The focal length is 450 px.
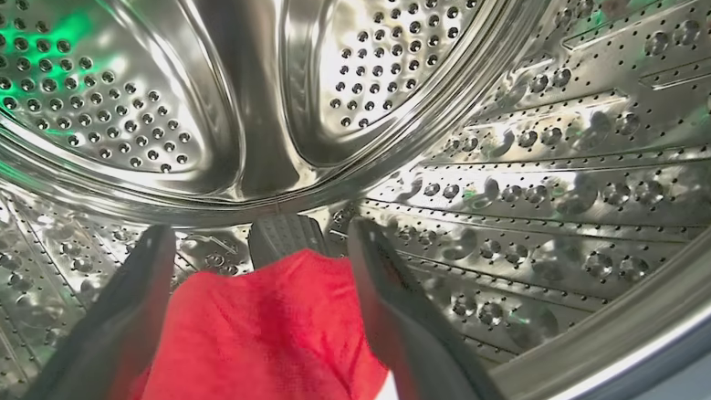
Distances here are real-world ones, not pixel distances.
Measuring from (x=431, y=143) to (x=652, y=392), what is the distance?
279 millimetres

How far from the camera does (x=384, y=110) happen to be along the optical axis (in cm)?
41.8

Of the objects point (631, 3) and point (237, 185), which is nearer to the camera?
point (631, 3)

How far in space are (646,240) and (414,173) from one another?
0.587 feet

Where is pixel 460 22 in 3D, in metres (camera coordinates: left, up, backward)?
(-0.087, 0.148, -0.380)

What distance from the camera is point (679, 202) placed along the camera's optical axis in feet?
0.86

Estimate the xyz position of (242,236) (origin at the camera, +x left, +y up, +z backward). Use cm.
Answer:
(10.6, -3.4, -41.2)

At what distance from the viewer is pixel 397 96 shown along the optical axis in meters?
0.41

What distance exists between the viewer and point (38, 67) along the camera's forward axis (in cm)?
30.9

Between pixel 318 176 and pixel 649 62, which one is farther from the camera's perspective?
pixel 318 176

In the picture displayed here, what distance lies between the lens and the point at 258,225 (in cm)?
40.4

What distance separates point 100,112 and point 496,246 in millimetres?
329

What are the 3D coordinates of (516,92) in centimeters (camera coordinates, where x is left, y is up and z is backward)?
(-12.5, 8.5, -37.2)

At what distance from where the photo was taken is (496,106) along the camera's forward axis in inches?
15.13

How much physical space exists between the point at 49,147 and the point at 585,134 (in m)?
0.41

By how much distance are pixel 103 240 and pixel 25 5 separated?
192 mm

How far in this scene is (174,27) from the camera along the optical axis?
310mm

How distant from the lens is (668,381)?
156 millimetres

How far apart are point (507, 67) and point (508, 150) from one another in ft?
0.24

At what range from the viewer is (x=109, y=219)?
14.03 inches
